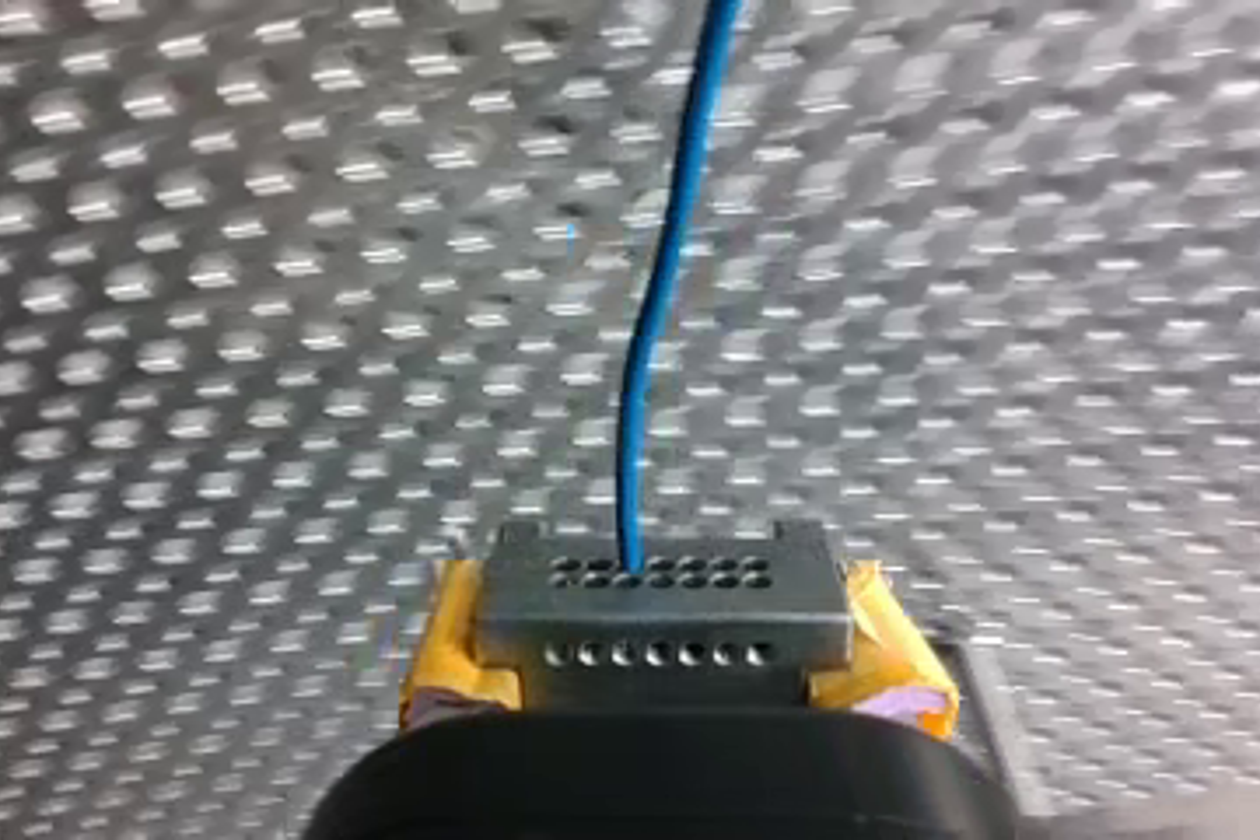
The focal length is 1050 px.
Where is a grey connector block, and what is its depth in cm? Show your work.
Position in the image: (705, 631)
Edges: (477, 614), (848, 614)
Apparent span = 848 - 477 = 371 px
Real span ≈ 4.0 cm
Depth = focal length · real span / apparent span = 1050 · 4.0 / 371 = 11.3 cm
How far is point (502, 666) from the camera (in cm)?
11.6
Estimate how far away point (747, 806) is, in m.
0.078
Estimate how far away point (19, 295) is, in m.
0.247
